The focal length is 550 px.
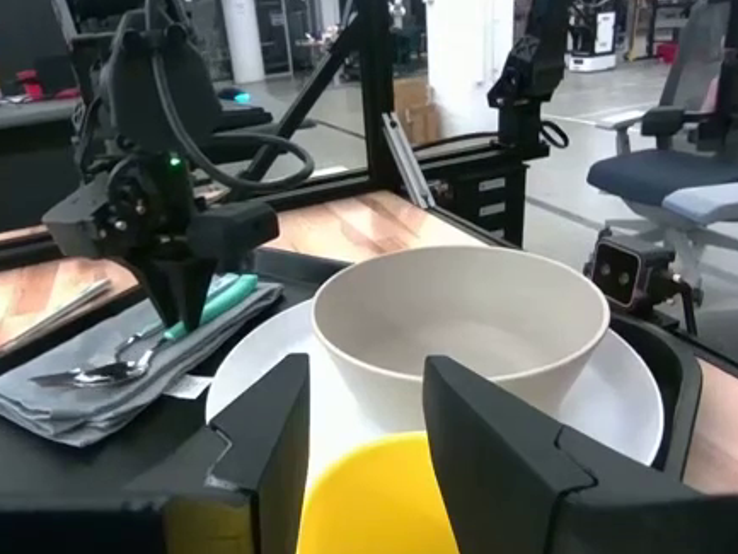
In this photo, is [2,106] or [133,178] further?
[2,106]

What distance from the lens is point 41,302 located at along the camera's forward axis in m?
0.56

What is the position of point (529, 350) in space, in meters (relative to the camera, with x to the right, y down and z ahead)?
(0.102, 0.048, 0.368)

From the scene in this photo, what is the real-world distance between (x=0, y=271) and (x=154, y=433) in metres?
0.44

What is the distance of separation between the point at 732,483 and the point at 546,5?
66.0cm

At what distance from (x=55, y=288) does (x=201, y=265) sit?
0.967ft

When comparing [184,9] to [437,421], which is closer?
[437,421]

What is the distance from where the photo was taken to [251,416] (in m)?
0.07

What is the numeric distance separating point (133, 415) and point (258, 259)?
254 millimetres

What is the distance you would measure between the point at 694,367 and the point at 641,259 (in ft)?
0.32

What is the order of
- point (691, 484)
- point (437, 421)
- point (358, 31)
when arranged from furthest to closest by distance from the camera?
1. point (358, 31)
2. point (691, 484)
3. point (437, 421)

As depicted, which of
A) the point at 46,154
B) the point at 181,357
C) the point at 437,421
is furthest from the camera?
the point at 46,154

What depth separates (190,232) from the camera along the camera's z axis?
1.220 ft

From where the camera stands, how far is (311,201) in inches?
30.94

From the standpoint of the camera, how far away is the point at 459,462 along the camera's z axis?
87mm

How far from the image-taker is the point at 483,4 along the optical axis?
3942 mm

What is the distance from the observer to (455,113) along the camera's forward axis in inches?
171.31

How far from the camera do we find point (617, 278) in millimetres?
440

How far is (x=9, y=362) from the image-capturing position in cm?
41.8

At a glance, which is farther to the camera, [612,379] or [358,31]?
[358,31]

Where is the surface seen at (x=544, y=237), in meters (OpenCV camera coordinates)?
(0.799, -0.180, 2.628)

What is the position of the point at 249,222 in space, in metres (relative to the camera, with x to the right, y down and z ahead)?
(-0.082, -0.037, 0.371)

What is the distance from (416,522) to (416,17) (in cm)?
480.2
